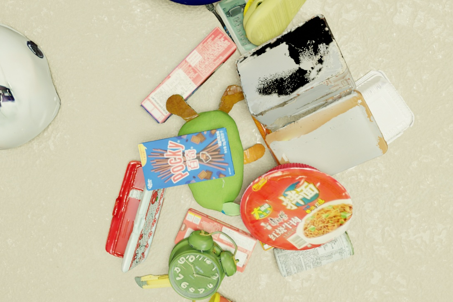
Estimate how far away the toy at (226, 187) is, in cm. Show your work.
Endpoints: (180, 94), (214, 210)
Actual size ≈ 22.8 cm
Size in pixels = √((214 − 180)² + (210 − 94)²) = 121 px
Focal length ≈ 380 px
Depth = focal length × actual size / size in pixels = 380 × 22.8 / 121 = 71.6 cm
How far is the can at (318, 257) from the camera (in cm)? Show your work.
Endpoints: (277, 263), (352, 245)
Actual size ≈ 15.2 cm
Size in pixels = √((352 − 277)² + (263 − 245)²) = 77 px
Depth = focal length × actual size / size in pixels = 380 × 15.2 / 77 = 75.0 cm
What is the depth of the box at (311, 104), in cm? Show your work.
Endpoints: (274, 38), (340, 171)
Actual size ≈ 25.9 cm
Size in pixels = √((340 − 274)² + (171 − 38)²) = 148 px
Depth = focal length × actual size / size in pixels = 380 × 25.9 / 148 = 66.5 cm
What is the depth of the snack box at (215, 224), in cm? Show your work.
Endpoints: (181, 224), (250, 256)
Actual size ≈ 15.4 cm
Size in pixels = √((250 − 181)² + (256 − 224)²) = 76 px
Depth = focal length × actual size / size in pixels = 380 × 15.4 / 76 = 77.0 cm
